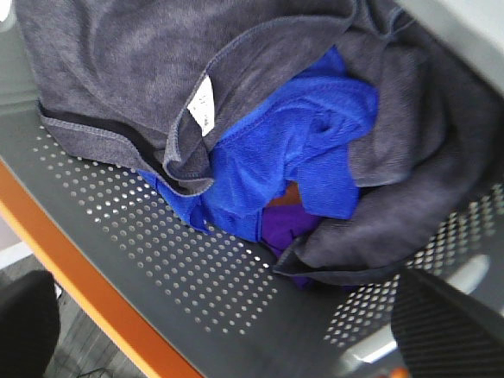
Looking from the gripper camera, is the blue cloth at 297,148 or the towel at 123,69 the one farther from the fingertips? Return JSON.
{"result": "towel"}
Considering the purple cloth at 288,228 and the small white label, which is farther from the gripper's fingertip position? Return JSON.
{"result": "purple cloth"}
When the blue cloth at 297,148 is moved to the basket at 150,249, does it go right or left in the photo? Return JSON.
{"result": "left"}
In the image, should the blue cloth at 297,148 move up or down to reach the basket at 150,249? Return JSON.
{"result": "down"}
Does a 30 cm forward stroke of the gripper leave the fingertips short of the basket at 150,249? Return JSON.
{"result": false}
